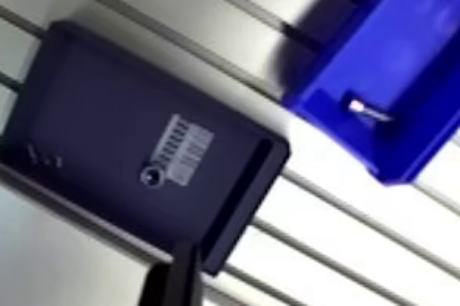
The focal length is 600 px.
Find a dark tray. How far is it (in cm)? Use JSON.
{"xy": [76, 90], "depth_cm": 46.3}
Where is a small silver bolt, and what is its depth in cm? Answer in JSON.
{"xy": [370, 111], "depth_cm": 46.2}
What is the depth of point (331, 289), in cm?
52.2
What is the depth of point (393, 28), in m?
0.447
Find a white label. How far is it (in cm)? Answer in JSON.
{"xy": [179, 139], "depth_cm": 47.4}
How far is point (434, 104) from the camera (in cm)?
43.6
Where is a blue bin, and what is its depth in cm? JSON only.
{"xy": [428, 19], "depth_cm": 44.3}
